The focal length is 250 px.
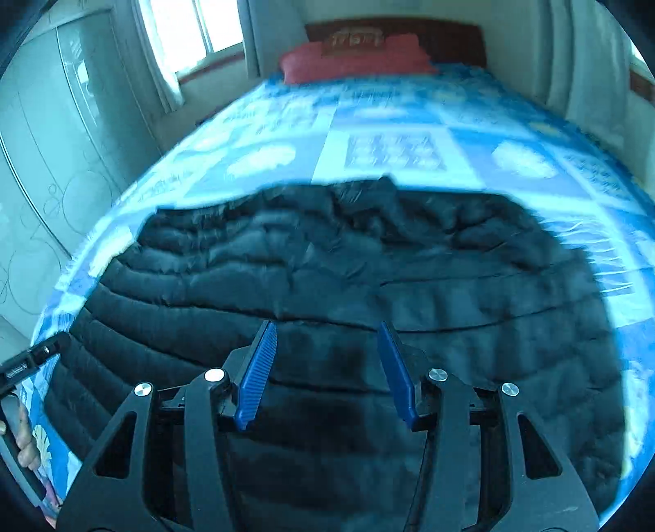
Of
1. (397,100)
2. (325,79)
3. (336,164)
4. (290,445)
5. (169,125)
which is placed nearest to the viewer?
(290,445)

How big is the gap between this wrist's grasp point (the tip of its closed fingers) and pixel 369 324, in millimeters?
29

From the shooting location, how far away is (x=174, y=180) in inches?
18.58

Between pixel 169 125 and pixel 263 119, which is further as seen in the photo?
pixel 169 125

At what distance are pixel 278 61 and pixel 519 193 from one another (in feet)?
5.474

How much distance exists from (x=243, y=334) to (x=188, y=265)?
0.305 feet

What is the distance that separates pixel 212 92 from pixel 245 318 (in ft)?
6.966

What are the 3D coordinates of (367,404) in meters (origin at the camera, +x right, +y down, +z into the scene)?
(0.020, 0.072, 0.115)

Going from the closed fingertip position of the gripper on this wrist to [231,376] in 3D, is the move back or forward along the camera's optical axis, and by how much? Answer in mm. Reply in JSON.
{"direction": "back", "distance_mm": 55}

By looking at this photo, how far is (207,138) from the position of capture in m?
0.656

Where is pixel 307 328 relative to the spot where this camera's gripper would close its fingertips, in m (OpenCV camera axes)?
(-0.013, 0.002, 0.018)

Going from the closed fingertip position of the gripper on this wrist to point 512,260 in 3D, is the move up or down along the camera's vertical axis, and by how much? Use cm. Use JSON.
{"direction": "up", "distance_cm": 3.9}

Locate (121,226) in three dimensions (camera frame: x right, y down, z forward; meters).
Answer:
(-0.426, -0.078, 0.386)

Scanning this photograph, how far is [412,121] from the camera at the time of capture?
18.12 inches

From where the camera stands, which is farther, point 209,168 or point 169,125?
point 169,125

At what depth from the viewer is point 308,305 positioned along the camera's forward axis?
6.16 inches

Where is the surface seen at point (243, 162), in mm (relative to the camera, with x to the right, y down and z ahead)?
(-164, -197, 444)

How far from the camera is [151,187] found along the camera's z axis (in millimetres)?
486

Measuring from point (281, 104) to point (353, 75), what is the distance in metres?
0.490

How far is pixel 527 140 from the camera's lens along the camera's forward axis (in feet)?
1.218

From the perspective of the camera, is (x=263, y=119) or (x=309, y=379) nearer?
(x=309, y=379)

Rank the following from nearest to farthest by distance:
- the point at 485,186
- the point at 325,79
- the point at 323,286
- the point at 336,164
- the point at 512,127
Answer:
1. the point at 323,286
2. the point at 485,186
3. the point at 336,164
4. the point at 512,127
5. the point at 325,79

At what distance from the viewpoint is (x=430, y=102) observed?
0.561m

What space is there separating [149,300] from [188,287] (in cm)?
4.6

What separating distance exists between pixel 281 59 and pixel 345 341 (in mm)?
1691

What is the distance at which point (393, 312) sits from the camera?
0.498 ft

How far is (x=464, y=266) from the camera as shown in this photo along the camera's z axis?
16.8cm
